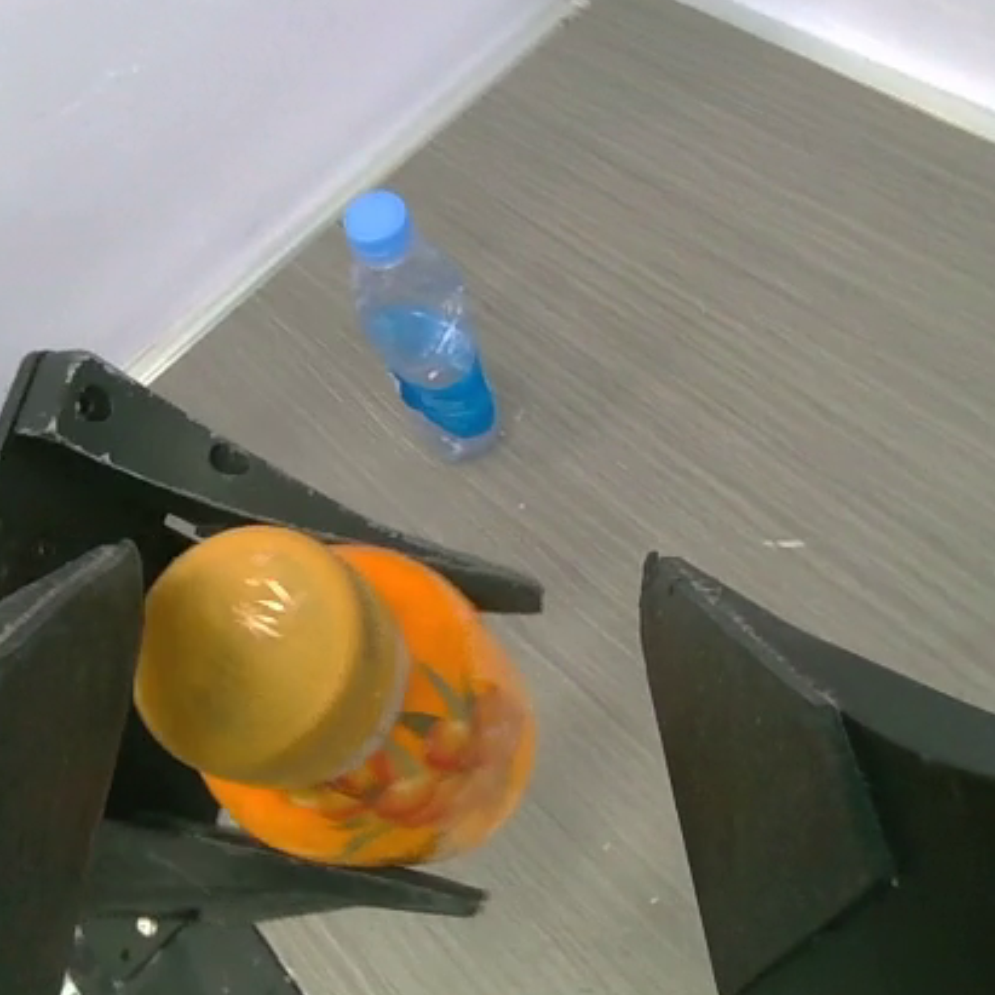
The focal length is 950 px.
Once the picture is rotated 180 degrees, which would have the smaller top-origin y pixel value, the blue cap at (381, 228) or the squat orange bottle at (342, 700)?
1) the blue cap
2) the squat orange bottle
2) the squat orange bottle

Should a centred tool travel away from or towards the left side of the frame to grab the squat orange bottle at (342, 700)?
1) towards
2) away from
1) towards

